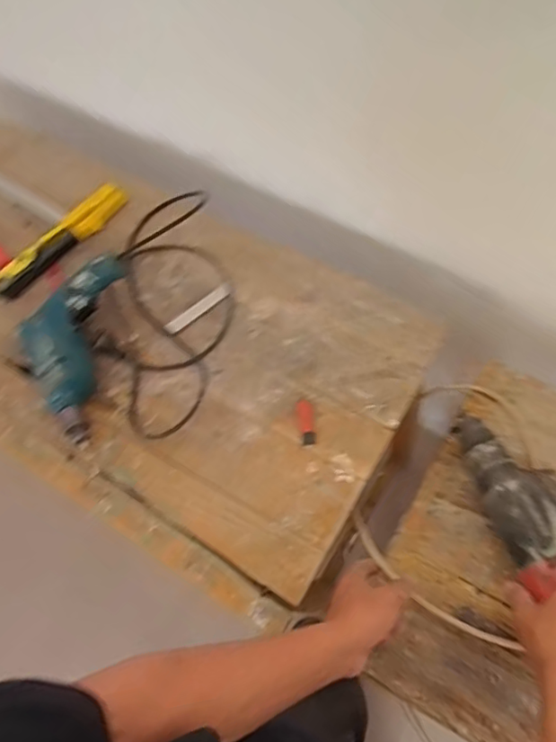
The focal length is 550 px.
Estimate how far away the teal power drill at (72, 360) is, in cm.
74.8
